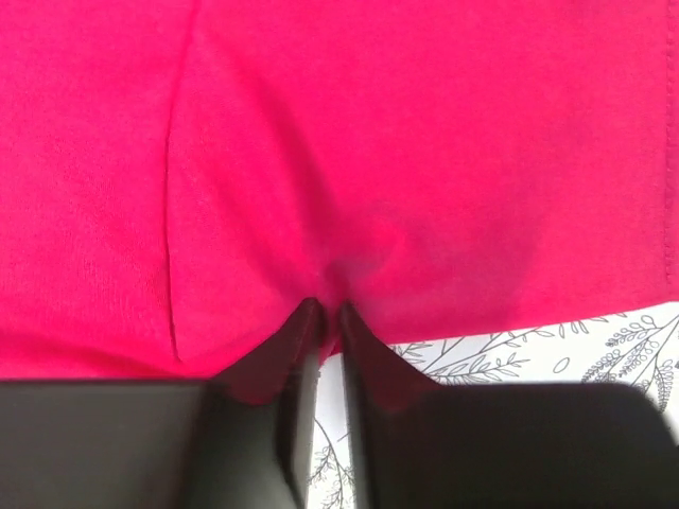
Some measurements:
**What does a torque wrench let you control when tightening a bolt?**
The tightening torque

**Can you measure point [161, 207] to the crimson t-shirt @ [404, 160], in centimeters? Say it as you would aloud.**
Eight centimetres.

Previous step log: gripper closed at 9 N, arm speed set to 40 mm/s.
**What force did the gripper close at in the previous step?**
It closed at 9 N.

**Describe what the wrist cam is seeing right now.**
Two dark gripper fingers are at the edge of a bright pinkish-red piece of fabric lying on a white surface with a black leafy line pattern.

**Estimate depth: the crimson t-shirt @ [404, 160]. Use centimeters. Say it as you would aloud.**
Twelve centimetres.

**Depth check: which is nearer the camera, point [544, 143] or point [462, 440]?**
Point [462, 440].

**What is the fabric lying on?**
It's lying on a white surface printed with black leafy sprigs.

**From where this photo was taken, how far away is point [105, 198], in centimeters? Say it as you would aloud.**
Fourteen centimetres.

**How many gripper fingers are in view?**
Two gripper fingers are in view.

